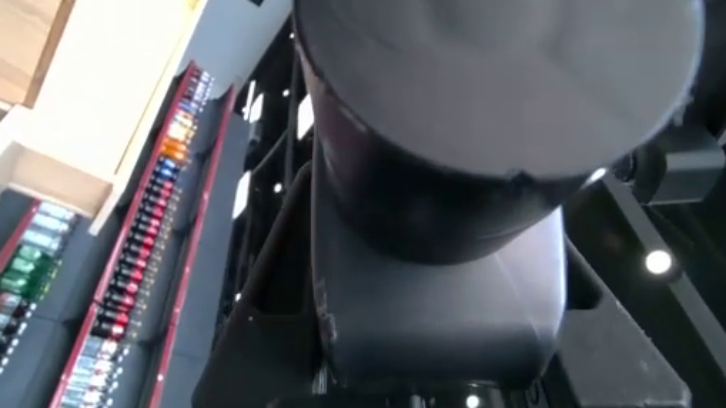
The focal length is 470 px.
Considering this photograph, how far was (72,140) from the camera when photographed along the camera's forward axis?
2.625ft

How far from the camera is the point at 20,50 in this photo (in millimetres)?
673

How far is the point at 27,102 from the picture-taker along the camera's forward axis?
726 mm

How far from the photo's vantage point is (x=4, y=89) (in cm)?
70.9
